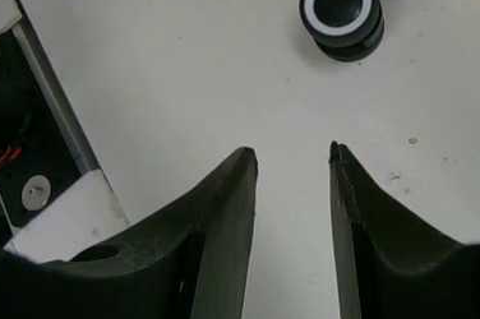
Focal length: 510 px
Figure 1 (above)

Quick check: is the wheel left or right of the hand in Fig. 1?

right

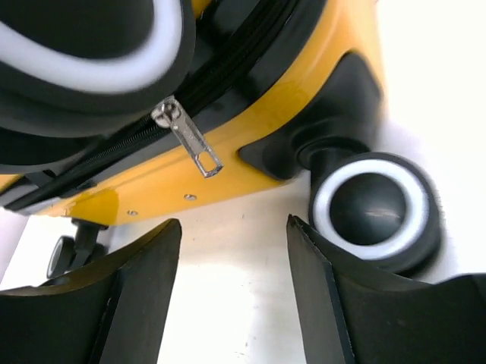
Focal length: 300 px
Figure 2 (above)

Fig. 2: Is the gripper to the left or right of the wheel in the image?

right

